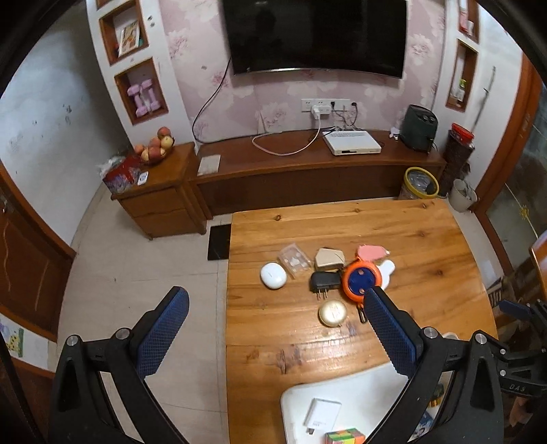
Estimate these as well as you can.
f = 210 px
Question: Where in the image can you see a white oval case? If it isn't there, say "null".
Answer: [274, 276]

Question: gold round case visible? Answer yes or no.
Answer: yes

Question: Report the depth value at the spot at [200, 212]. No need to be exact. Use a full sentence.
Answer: The distance between the lens and the spot at [200, 212] is 1217 mm.

